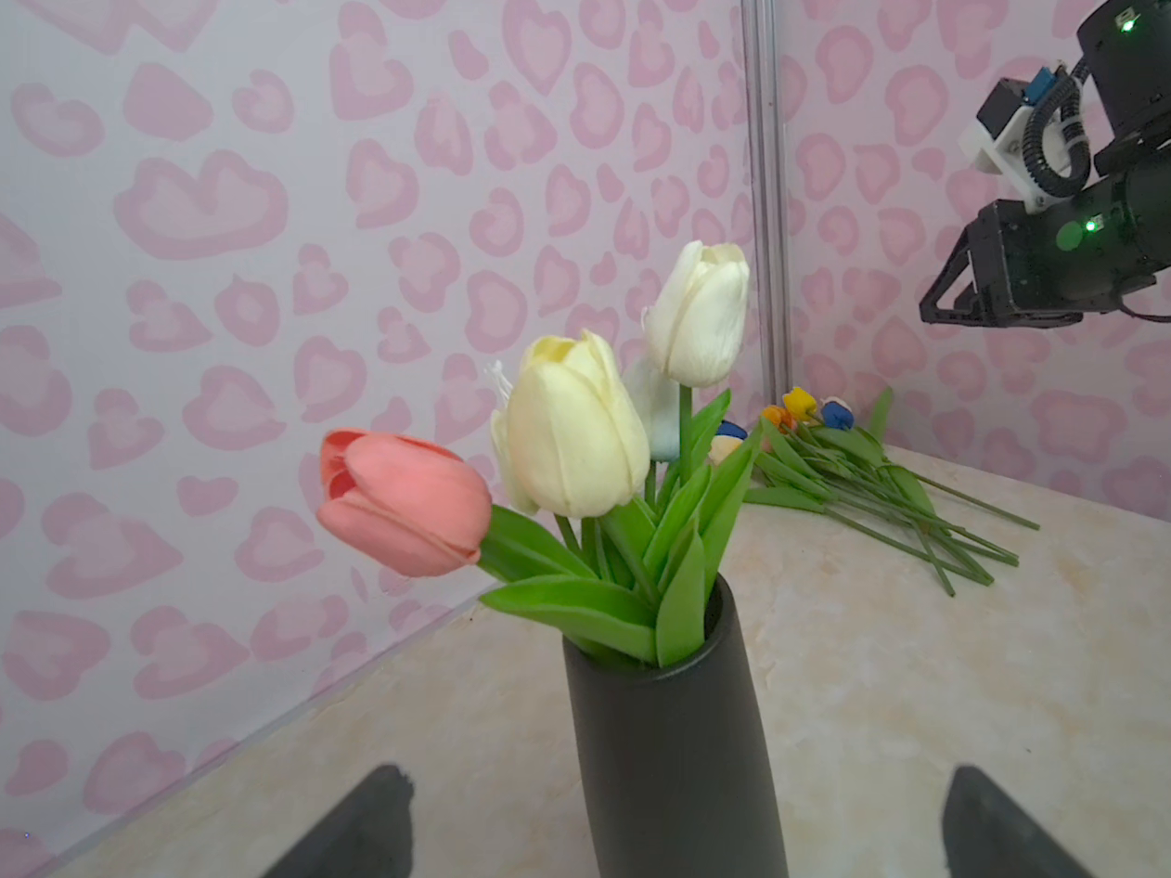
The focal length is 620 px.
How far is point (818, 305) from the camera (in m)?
0.845
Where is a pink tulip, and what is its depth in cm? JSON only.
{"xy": [405, 509], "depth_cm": 15.6}
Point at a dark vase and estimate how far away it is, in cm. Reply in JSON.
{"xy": [671, 744], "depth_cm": 23.3}
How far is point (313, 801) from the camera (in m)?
0.446
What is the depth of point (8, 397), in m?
0.391
